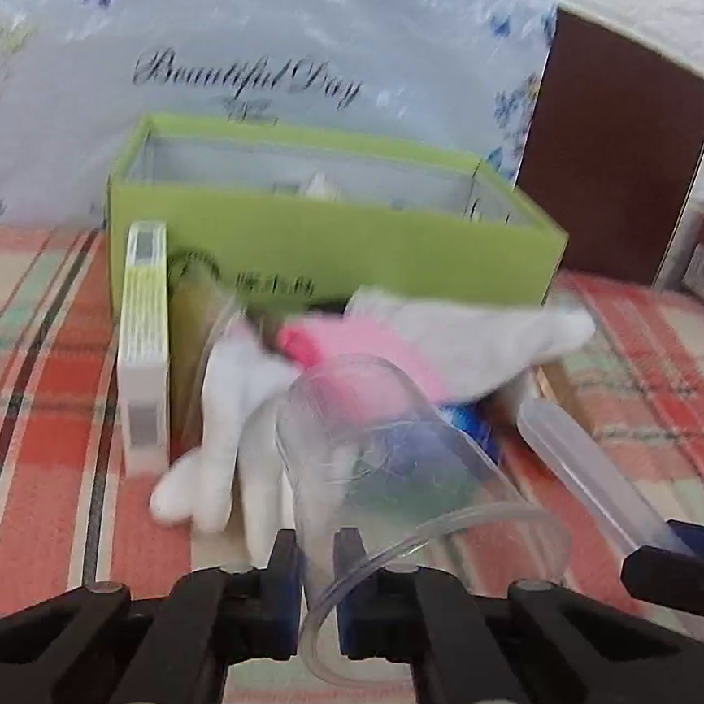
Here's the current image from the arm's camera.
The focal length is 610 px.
To slide the white upright box at pixel (145, 349) toward the centre of the photo, which side of it should I push, right or left?
left

If this photo were flipped top-to-bottom, on which side would the floral board at pixel (245, 49) appear, right or left?
left

